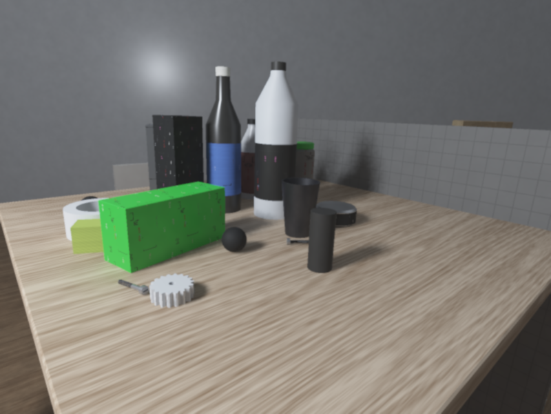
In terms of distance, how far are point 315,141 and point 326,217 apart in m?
0.733

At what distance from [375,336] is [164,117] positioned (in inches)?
20.56

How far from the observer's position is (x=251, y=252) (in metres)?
0.544

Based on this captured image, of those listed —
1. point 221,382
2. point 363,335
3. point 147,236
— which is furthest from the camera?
point 147,236

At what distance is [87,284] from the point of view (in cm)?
42.8

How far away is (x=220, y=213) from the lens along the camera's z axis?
58.2 cm

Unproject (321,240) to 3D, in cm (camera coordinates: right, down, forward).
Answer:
(6.3, 4.6, 46.7)

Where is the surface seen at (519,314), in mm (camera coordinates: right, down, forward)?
(283, 124, 395)

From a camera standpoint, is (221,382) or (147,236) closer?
(221,382)

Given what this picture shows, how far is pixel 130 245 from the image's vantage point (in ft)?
1.482

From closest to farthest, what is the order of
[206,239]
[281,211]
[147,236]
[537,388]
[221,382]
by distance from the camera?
1. [221,382]
2. [147,236]
3. [206,239]
4. [281,211]
5. [537,388]

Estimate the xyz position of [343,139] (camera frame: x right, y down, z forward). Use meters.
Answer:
(0.211, -0.209, 1.062)

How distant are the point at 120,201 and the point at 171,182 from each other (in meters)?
0.203

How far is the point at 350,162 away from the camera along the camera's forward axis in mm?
1054

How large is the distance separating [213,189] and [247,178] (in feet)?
0.998

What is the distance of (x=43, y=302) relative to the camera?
0.386 m

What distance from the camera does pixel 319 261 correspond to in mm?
475

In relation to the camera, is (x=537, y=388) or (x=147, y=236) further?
(x=537, y=388)

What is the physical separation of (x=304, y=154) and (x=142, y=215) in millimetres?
466

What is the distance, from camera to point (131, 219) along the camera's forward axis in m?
0.446

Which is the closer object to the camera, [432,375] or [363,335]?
[432,375]

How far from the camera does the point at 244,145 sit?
2.766 feet

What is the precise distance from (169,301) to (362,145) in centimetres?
78.9
